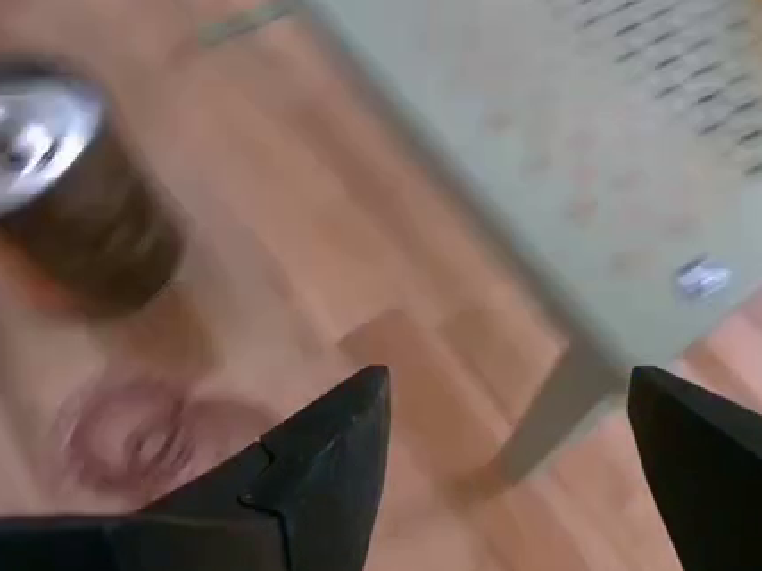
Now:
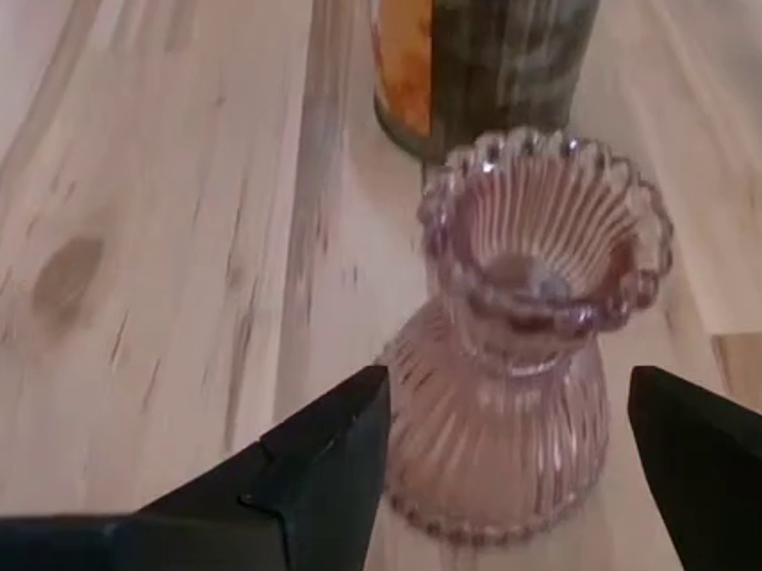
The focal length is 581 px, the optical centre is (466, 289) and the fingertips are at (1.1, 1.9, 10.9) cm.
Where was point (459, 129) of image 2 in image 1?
[97, 291]
